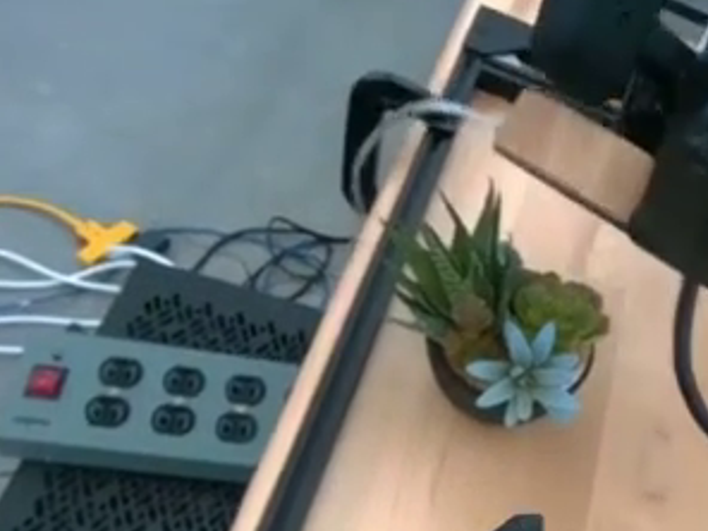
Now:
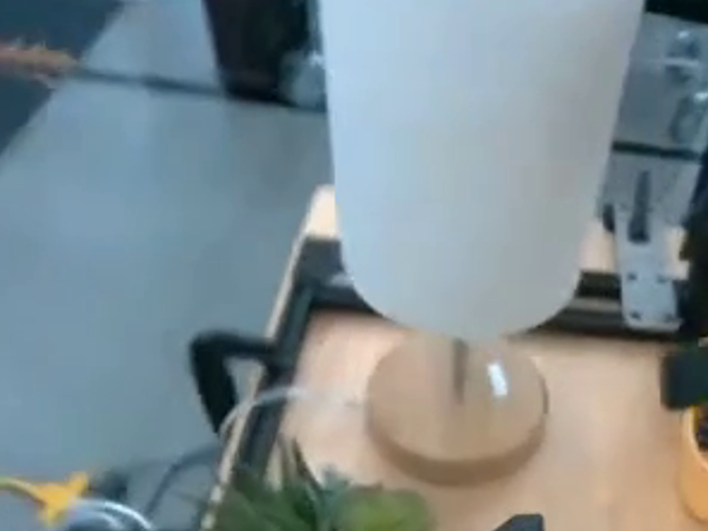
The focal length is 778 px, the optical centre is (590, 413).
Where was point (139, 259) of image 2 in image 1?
[214, 13]
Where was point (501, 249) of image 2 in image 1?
out of view
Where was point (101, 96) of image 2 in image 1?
out of view
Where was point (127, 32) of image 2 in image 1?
out of view
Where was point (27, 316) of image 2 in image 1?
[88, 42]
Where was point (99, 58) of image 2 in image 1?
out of view
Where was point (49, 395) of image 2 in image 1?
[101, 132]
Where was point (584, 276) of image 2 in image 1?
out of view
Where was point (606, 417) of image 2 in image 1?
out of view
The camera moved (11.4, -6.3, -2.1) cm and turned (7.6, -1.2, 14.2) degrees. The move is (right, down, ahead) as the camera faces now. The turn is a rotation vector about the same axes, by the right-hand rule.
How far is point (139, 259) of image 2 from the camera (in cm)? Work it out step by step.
Same point in image 1: (214, 13)
Lens distortion: small
Without the rotation = (214, 13) rotated by (-7.6, 1.2, -14.2) degrees = (182, 232)
Disparity in x = 182 − 139 = 43 px
Pixels from centre = 182 − 590 = -408 px
Depth = (focal length × move right − pixels from centre × move ahead) / disparity = (778 × 11.4 − (-408) × (-2.1)) / 43 = (8869.2 − 856.8) / 43 = 8012.4 / 43 = 186.3 cm
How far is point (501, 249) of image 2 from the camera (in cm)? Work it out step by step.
Same point in image 1: out of view, so can't triangulate
Depth by eye ≈ 41.9 cm
